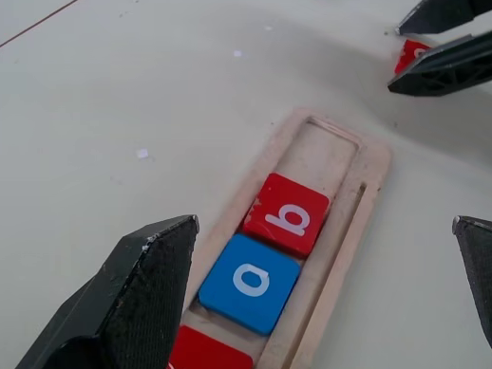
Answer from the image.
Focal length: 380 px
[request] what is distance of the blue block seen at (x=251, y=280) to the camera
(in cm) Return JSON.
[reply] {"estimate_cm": 14.7}
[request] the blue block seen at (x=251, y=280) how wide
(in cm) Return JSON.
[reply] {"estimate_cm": 3.1}
